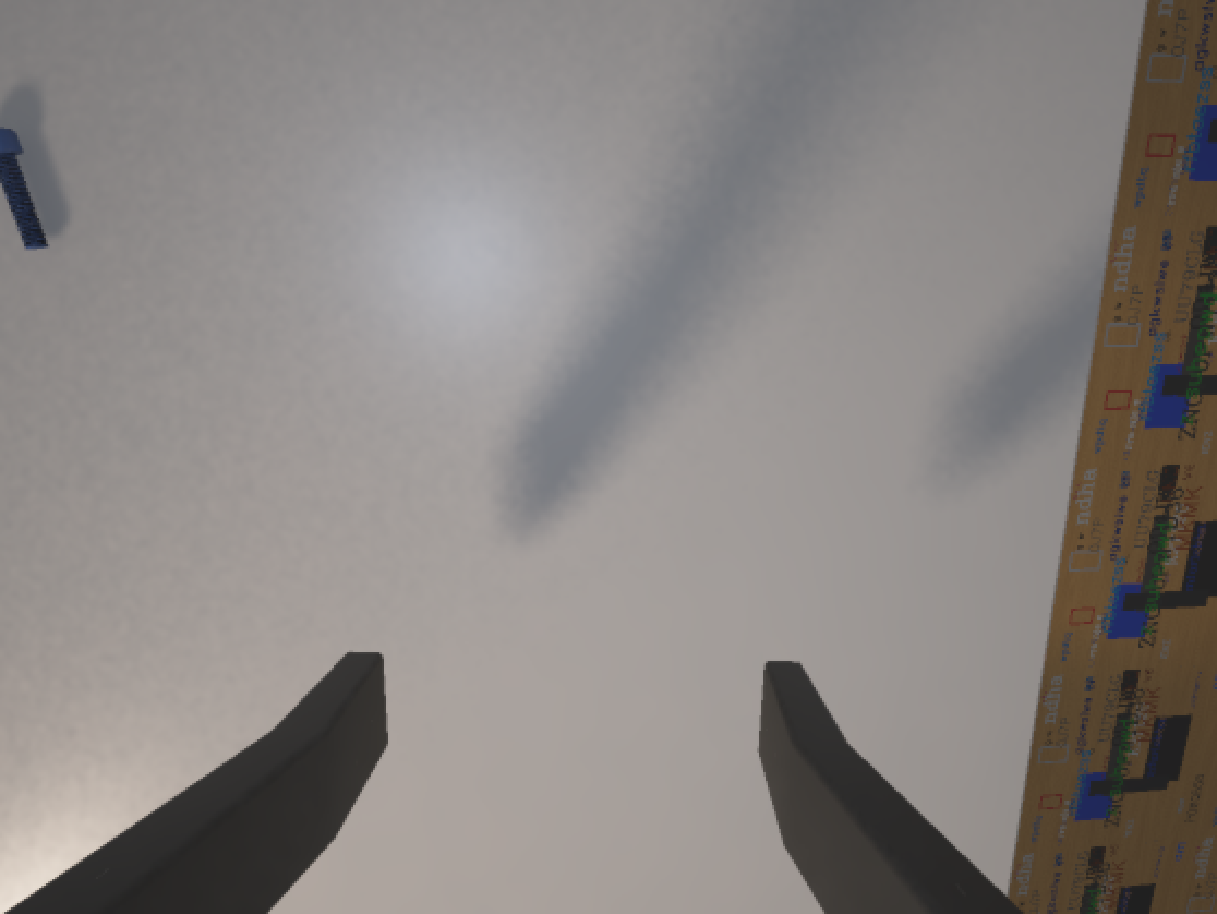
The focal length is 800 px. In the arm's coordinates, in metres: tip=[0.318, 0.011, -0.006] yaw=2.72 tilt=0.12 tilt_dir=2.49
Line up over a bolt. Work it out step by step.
Bolt: pixel (11, 182)
Spot straight below the gripper: (568, 631)
Offset right in the picture ≈ -0.098 m
Offset up in the picture ≈ 0.091 m
Picture right, in the arm's axes = (cos(yaw), sin(yaw)) = (cos(2.72), sin(2.72)) = (-0.912, 0.409)
Picture up, in the arm's axes = (-sin(yaw), cos(yaw)) = (-0.409, -0.912)
Move = offset right × picture right + offset up × picture up = -0.098 × (-0.912, 0.409) + 0.091 × (-0.409, -0.912) = (0.052, -0.123) m
Goal = tip + move = (0.318, 0.011) + (0.052, -0.123) = (0.370, -0.112) m
Distance to move = √(0.052² + (-0.123)²) = 0.134 m
Lined up to begin with (within 0.02 m)? 0.134 ≥ 0.02, so no
